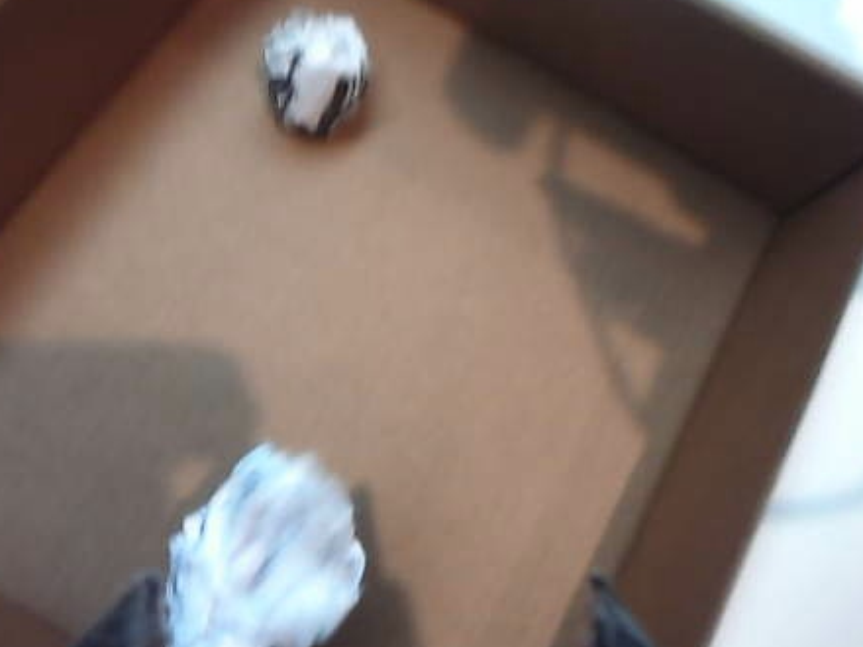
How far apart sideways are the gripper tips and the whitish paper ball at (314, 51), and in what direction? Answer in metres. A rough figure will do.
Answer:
Left by 0.03 metres.
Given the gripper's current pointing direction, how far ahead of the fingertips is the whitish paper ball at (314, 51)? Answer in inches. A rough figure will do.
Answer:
7 inches.
